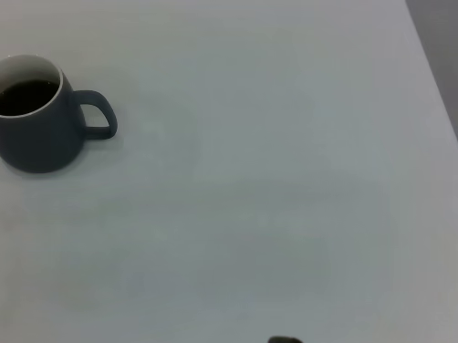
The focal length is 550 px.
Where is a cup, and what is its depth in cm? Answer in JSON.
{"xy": [28, 119], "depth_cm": 50.9}
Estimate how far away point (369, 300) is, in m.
0.506
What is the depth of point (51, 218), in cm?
54.7
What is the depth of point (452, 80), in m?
0.841
